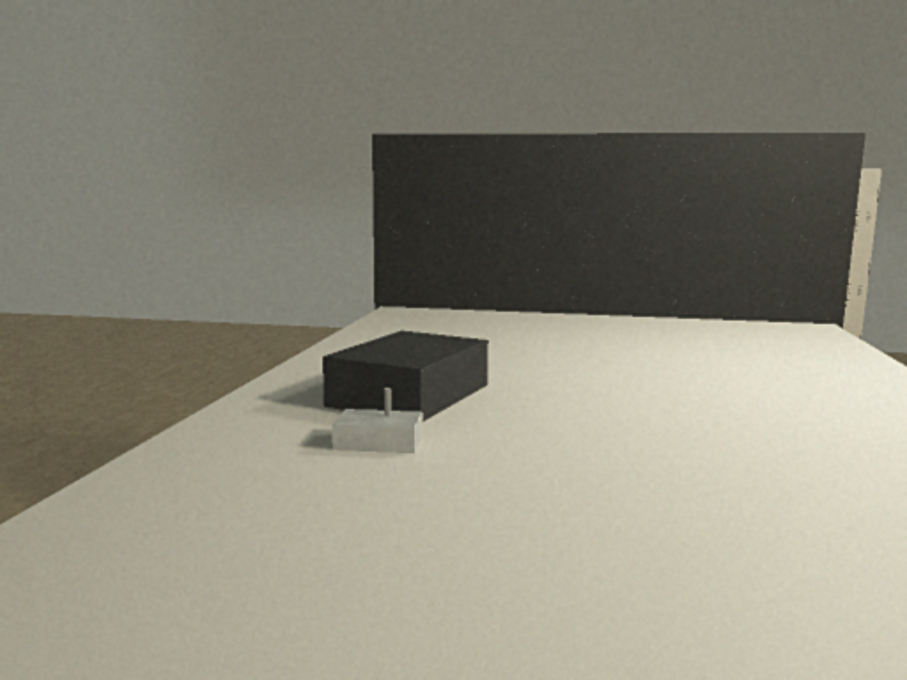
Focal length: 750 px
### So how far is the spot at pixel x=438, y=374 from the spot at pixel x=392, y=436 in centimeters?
11.0

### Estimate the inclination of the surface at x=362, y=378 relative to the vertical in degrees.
0

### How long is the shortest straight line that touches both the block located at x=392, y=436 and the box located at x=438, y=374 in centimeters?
3.2

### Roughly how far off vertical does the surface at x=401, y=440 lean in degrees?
0

